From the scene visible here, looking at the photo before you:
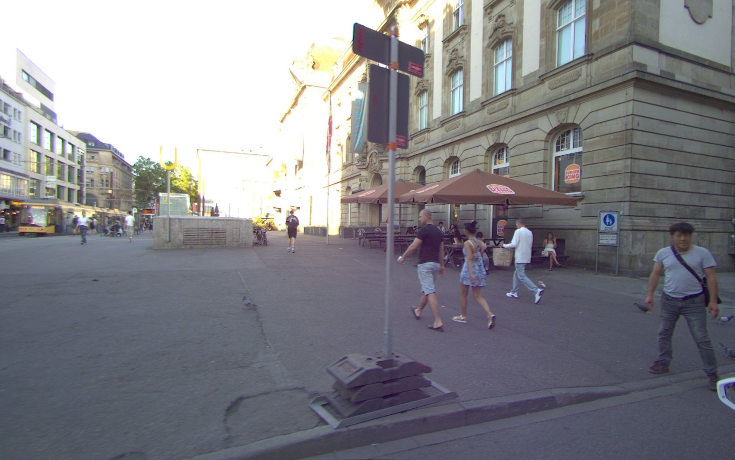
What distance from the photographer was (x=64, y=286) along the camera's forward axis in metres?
7.21

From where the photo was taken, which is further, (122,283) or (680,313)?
(122,283)

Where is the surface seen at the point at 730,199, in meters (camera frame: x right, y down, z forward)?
(14.41, -1.28, 15.10)

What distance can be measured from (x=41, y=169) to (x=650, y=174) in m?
83.2

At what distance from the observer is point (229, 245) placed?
1760cm

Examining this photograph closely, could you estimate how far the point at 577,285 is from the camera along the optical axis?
9.90 meters

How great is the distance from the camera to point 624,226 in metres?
12.4

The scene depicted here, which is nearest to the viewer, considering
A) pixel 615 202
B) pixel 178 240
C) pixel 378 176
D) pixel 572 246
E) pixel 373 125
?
pixel 373 125

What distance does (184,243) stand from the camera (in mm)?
17553

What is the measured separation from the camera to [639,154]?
42.6 ft

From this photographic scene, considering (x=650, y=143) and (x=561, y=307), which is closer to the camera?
(x=561, y=307)

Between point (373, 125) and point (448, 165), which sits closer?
point (373, 125)

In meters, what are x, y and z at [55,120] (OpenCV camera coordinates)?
(-62.64, -21.41, 74.94)

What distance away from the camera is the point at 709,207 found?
573 inches

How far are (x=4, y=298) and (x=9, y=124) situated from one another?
68521 mm

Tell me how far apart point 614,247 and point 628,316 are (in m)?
6.72

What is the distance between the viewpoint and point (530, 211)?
647 inches

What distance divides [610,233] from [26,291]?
15.2 m

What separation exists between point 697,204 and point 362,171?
73.3 ft

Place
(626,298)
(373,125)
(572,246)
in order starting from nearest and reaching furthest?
(373,125) → (626,298) → (572,246)

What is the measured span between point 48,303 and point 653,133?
17.3m

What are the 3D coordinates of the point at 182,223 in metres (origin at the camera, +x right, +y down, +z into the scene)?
(-8.73, -0.42, 17.52)

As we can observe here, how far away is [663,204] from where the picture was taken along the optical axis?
13435 mm
